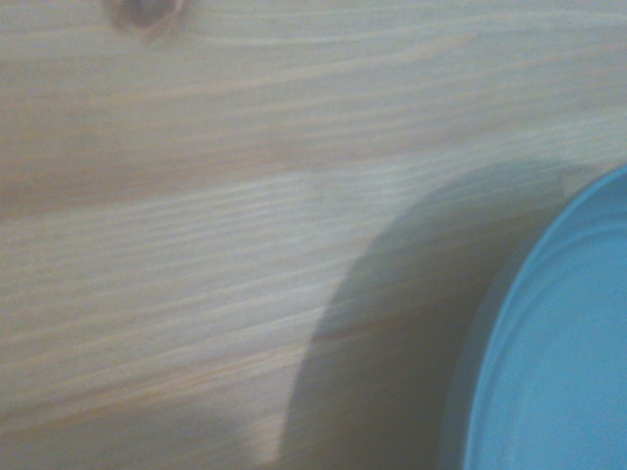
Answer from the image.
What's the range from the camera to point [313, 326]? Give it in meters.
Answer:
0.153 m.
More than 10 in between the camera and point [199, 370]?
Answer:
No.
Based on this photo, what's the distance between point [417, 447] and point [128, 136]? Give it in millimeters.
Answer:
110 mm.
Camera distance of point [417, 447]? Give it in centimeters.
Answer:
16.2 cm.
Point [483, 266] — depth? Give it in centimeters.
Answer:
17.9 cm.
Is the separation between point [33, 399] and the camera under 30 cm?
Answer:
Yes.
